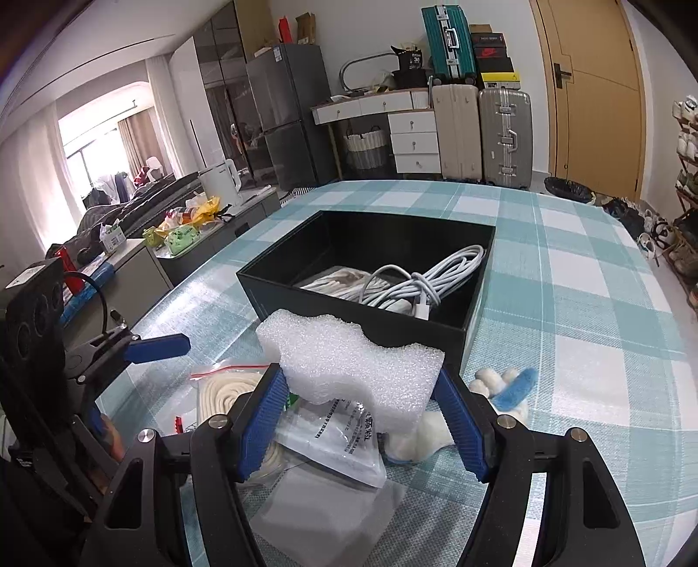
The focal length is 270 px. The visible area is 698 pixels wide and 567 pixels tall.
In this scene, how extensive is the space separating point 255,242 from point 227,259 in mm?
57

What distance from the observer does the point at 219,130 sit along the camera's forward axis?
2.245 meters

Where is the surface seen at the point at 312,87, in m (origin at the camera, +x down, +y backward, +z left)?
(-1.847, -1.729, 0.434)

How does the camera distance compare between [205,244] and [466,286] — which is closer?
[466,286]

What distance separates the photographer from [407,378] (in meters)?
0.102

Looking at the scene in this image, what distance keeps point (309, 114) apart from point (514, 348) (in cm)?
236.0

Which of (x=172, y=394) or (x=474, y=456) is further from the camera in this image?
(x=172, y=394)

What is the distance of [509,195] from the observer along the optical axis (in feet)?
1.368

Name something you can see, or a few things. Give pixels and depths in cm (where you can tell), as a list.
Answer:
- flat clear packet (336, 279)
- open black cardboard box (314, 297): 15.9 cm
- desk (589, 279): 22.0 cm
- printed white pouch (336, 441): 13.4 cm
- coiled white cable (432, 275)

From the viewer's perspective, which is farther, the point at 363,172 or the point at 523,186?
the point at 363,172

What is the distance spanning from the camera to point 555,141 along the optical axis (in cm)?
138.8

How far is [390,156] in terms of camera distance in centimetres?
187.8

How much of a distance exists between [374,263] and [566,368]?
0.206m

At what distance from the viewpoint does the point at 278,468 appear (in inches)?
5.70

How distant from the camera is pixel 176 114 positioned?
83.70 inches

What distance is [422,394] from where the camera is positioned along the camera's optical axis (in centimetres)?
9.7

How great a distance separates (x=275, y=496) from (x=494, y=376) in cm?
15.4

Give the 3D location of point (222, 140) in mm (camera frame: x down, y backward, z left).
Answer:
(-1849, -2342, 1604)
